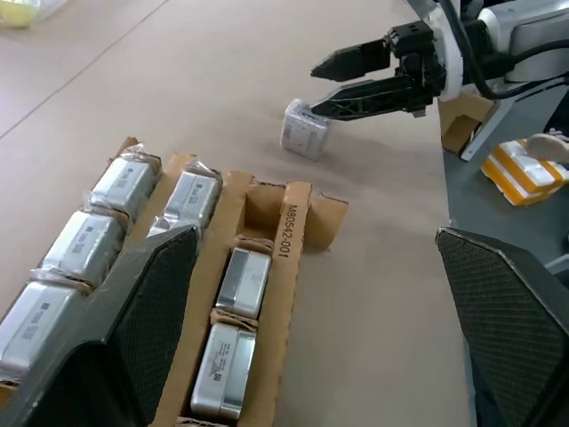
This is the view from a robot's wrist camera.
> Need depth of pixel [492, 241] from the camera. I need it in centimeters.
7.9 centimeters
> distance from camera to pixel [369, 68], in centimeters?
31.0 centimeters
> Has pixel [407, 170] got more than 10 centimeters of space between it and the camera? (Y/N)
Y
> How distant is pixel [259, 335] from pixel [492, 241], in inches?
4.9 inches
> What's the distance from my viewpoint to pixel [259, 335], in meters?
0.172 meters
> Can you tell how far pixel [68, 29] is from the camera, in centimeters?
35.0 centimeters
